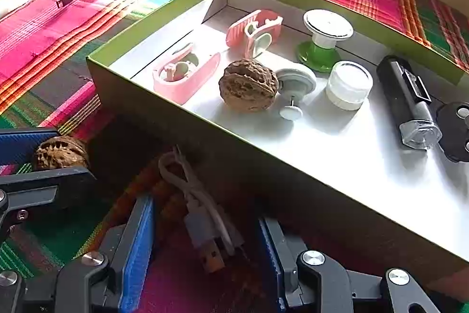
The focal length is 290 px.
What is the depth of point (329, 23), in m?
0.167
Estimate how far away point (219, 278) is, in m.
0.109
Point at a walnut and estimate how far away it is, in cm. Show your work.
Location: (247, 83)
Opposite edges: (223, 74), (273, 99)
Size in pixels = √((273 − 223)² + (99 − 74)²) = 56 px
Physical size ≈ 2.9 cm
Depth = focal length × physical size / size in pixels = 290 × 2.9 / 56 = 15.0 cm
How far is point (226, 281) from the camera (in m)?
0.108
